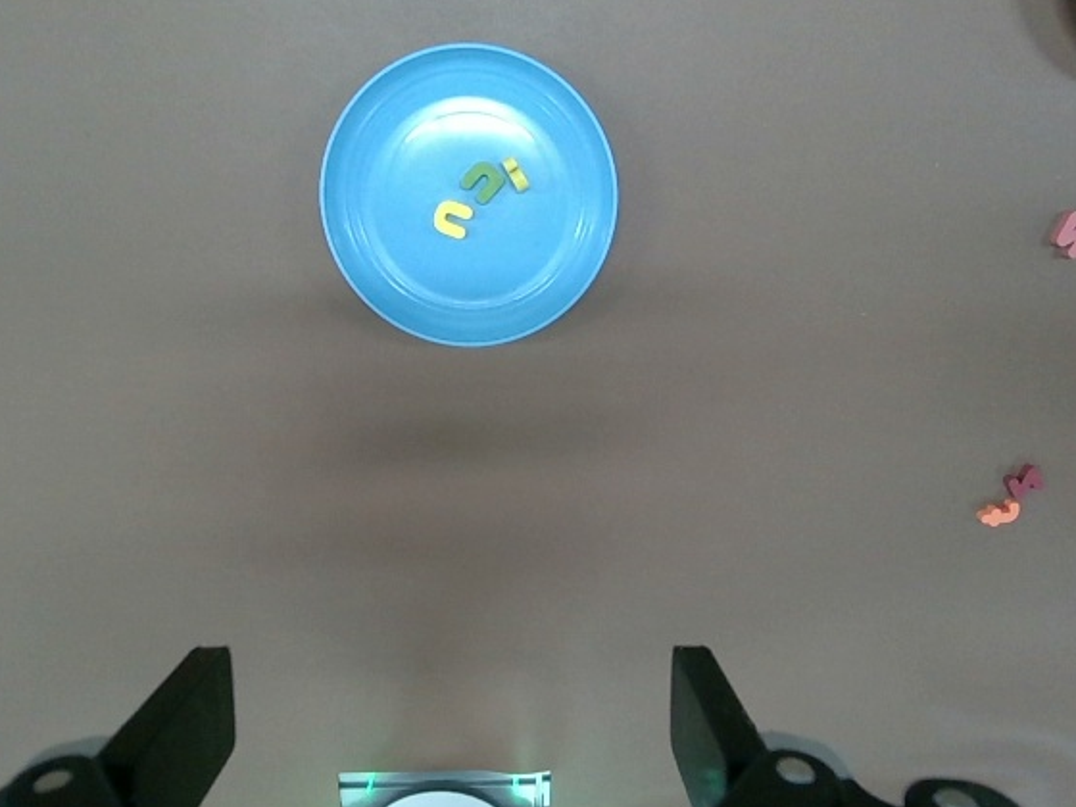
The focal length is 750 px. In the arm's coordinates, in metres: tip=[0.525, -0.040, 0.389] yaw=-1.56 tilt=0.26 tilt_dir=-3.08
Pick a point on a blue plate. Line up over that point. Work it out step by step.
Blue plate: at (481, 266)
Going straight down, the gripper lands at: (478, 282)
Error right in the image ≈ 0.003 m
Error up in the image ≈ 0.012 m
Image right, in the arm's axes = (cos(yaw), sin(yaw)) = (cos(-1.56), sin(-1.56)) = (0.011, -1.000)
Image up, in the arm's axes = (-sin(yaw), cos(yaw)) = (1.000, 0.011)
Move = error right * image right + error up * image up = 0.003 * (0.011, -1.000) + 0.012 * (1.000, 0.011) = (0.012, -0.003) m
Target = tip + move = (0.525, -0.040) + (0.012, -0.003) = (0.537, -0.043) m
Length of the move = sqrt(0.012^2 + (-0.003)^2) = 0.012 m
Already lined up (within 0.02 m)? 0.012 < 0.02, so yes
